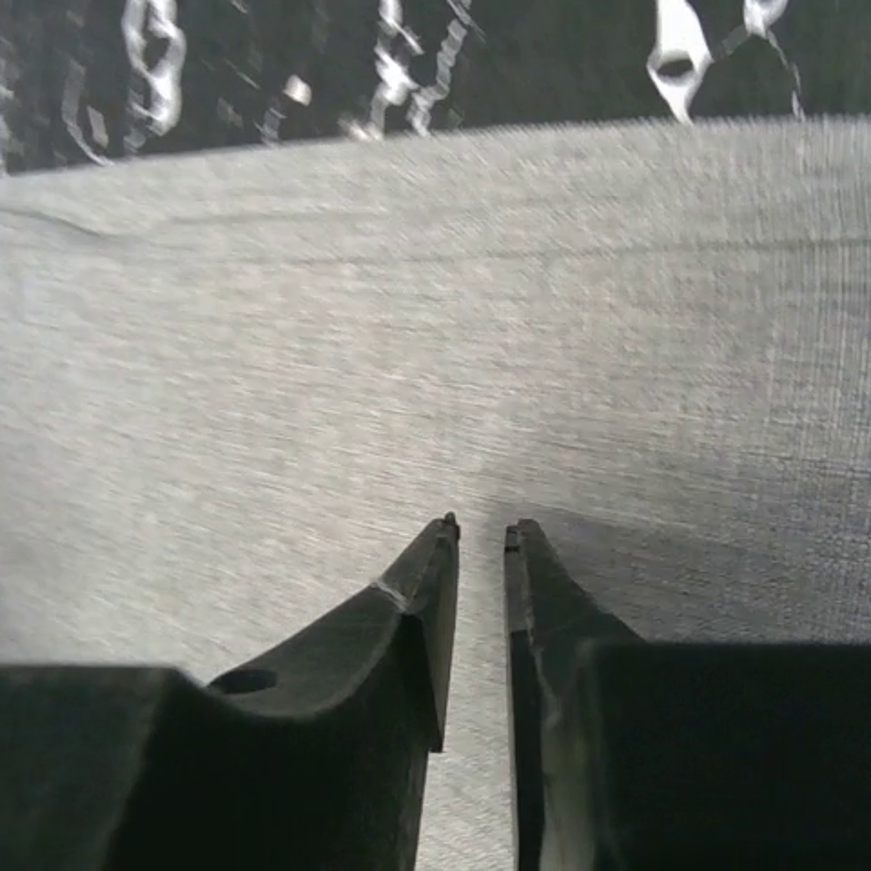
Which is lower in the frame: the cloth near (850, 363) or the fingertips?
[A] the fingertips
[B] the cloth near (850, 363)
A
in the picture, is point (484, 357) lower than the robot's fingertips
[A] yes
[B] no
B
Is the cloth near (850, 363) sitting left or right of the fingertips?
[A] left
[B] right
B
